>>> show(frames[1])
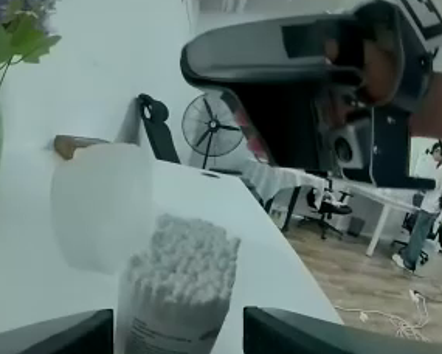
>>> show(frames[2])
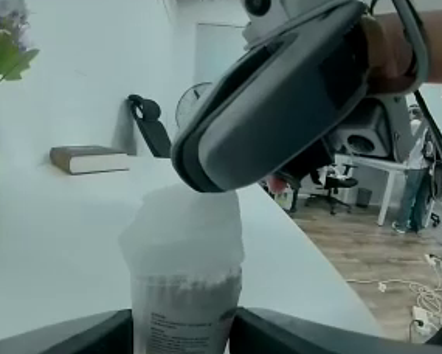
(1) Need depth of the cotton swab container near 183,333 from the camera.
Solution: 0.07 m
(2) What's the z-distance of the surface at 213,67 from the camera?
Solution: 3.30 m
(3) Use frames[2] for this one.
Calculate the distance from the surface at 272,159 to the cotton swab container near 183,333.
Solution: 0.07 m
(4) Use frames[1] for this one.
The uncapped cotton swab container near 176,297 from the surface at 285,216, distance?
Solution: 3.28 m
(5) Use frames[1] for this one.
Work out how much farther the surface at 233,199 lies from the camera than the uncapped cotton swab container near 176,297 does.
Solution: 0.49 m
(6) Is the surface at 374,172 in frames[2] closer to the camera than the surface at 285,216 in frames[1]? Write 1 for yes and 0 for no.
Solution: 0
